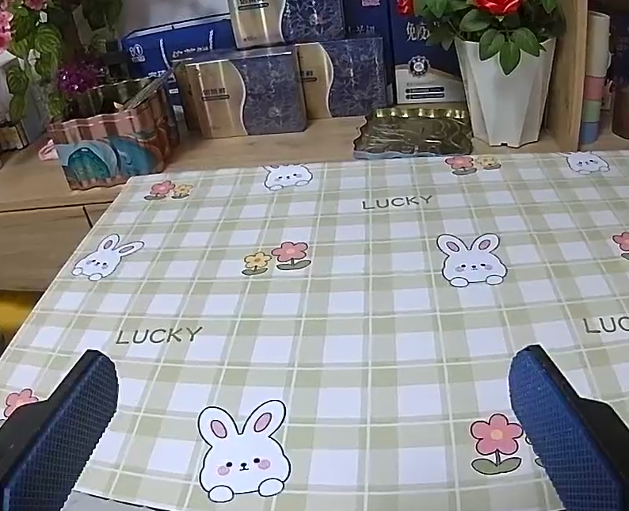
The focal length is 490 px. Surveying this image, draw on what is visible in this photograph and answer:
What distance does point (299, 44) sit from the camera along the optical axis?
2.873 ft

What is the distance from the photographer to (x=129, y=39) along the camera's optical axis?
0.963 m

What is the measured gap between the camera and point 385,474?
0.337 m

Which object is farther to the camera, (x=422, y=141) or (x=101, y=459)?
(x=422, y=141)

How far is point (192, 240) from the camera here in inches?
24.36

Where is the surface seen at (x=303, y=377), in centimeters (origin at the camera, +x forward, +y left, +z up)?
(42.5, 1.0, -10.8)

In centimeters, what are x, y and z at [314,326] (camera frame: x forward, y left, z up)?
(47.5, 0.0, -6.9)

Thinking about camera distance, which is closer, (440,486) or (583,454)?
(583,454)

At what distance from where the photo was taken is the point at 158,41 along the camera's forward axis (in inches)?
37.85

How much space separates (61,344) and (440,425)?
1.298 ft

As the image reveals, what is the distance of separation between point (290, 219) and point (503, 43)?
0.388m

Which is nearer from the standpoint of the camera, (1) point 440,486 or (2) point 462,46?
(1) point 440,486

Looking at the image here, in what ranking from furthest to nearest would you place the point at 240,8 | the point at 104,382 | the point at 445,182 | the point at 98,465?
the point at 240,8 > the point at 445,182 > the point at 98,465 > the point at 104,382

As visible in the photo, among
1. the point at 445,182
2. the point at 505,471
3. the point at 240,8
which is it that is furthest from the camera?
the point at 240,8

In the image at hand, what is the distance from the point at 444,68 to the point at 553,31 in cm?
29.6

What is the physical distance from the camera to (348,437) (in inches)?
14.52

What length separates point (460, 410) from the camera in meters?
0.373

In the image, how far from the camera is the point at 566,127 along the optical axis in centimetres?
72.6

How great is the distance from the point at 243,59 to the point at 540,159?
0.562 meters

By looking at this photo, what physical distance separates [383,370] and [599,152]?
0.545 m

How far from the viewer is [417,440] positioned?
1.173ft

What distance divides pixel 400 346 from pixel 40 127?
3.835ft

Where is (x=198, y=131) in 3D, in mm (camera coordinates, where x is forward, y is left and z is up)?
(1008, 251, 265)
